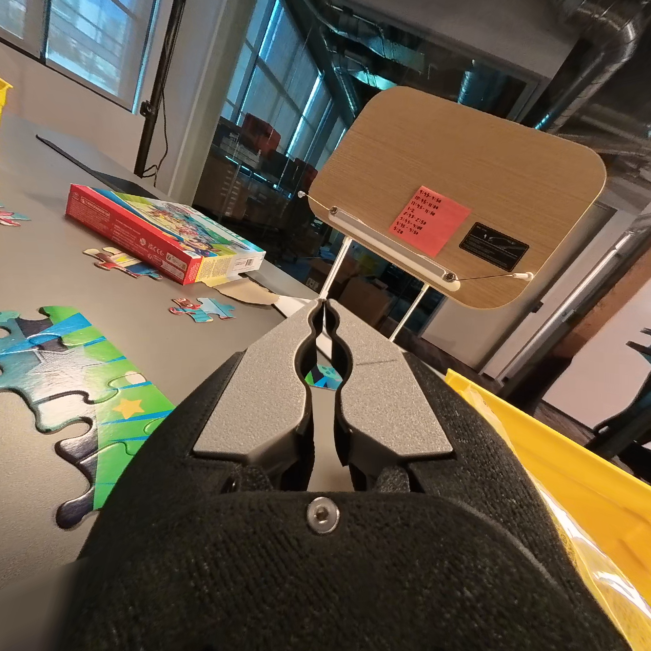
[request] How far away from the viewer does the spot at (91, 521) sit in mm? Reply in plain English.
[reply] The depth at the spot at (91, 521) is 120 mm.
[request] How far away from the viewer does the spot at (134, 346) sit in mm? Reply in plain English.
[reply] The depth at the spot at (134, 346) is 217 mm.
[request] How far away from the viewer does the spot at (525, 522) sit in mm? Reply in plain English.
[reply] The depth at the spot at (525, 522) is 52 mm.
[request] How far away from the viewer does the spot at (355, 245) sit in mm? Reply in plain English.
[reply] The depth at the spot at (355, 245) is 4358 mm.
[request] How far away from the viewer does the spot at (393, 283) sit in mm? Reply in plain English.
[reply] The depth at the spot at (393, 283) is 4194 mm.
[request] How far away from the viewer does the spot at (2, 549) sit in mm? Reply in plain English.
[reply] The depth at the spot at (2, 549) is 102 mm.
[request] How far into the scene is the spot at (297, 217), counting from the camera in mm? Reply in plain English.
[reply] Along the camera's viewing axis, the spot at (297, 217) is 4111 mm out.
[request] Taking depth into account, what's the distance between the spot at (355, 245) and the spot at (134, 346) in mm? Reply in plain English.
[reply] The distance from the spot at (355, 245) to the spot at (134, 346) is 4382 mm.
